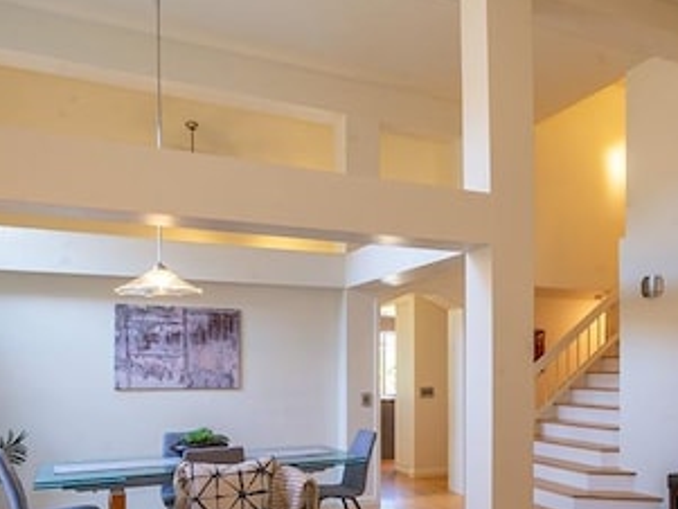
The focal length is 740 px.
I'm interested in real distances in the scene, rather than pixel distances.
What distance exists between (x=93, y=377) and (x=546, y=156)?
5.79 m

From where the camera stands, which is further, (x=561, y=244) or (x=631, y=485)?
(x=561, y=244)

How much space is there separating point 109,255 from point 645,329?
4796mm

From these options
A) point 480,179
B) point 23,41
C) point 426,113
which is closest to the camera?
point 480,179

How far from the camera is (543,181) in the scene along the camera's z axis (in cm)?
909

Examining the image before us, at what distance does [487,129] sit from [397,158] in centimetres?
425

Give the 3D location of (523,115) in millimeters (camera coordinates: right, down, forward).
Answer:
(1240, -923, 4826)

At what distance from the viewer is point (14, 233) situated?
6435 mm

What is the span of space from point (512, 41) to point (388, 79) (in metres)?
2.64

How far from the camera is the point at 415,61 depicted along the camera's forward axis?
22.6ft

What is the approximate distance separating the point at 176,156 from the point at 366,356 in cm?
389

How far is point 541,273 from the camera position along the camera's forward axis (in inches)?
351

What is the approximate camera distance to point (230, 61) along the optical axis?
22.6ft

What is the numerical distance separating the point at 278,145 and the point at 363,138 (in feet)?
4.77

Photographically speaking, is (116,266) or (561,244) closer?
(116,266)

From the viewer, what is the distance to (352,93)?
735 cm

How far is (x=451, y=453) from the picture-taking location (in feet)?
26.4

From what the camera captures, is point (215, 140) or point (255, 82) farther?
point (215, 140)

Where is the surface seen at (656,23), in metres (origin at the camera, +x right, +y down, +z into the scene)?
(2.35, -1.71, 5.25)

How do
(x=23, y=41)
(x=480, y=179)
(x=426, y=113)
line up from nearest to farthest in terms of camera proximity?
1. (x=480, y=179)
2. (x=23, y=41)
3. (x=426, y=113)

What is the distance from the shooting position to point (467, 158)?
4927 millimetres

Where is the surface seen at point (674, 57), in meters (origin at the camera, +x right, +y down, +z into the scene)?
(2.77, -1.63, 5.82)

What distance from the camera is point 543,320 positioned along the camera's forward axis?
9359 mm
